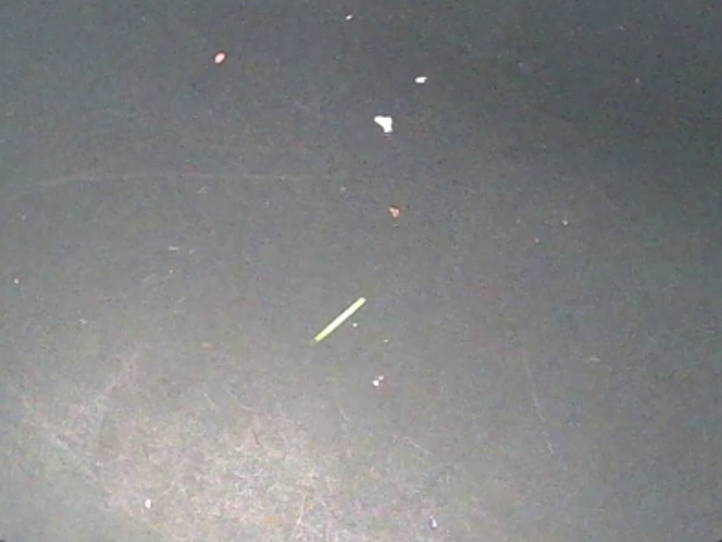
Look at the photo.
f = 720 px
From where this photo was taken, how far away is point <388, 410> in meters? Digits only.
0.25
What's the distance from my viewpoint to point <304, 94> in meters? Digits only.
0.25
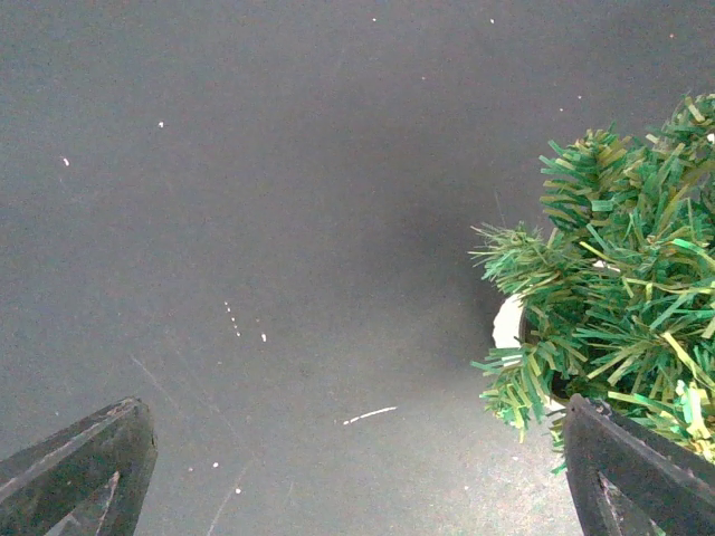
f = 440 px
From where this photo was taken, how far away is point <410, 399> in meters? Digits only.
0.34
What's the distance from my viewpoint to point <536, 56> in meters? Digits only.
0.39
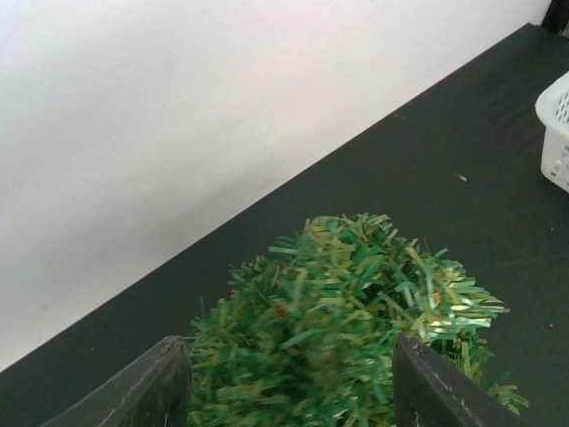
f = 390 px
From where this photo was taken, how far away is point <11, 144> in meters? Digits only.
0.29
What's the distance from my viewpoint to point <411, 124> in meters? Digits only.
0.53
